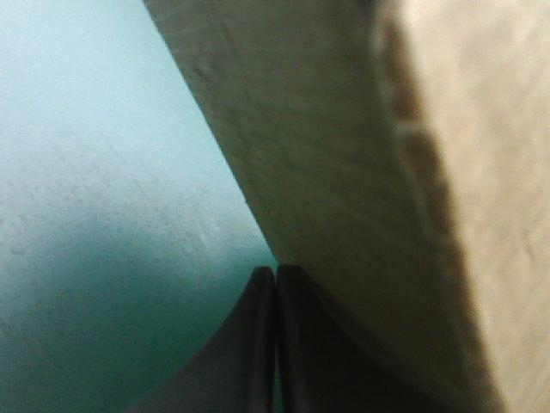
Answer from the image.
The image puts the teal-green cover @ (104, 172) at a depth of 14.2 in.
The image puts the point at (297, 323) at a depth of 3.4 in.
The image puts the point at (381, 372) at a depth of 2.7 in.
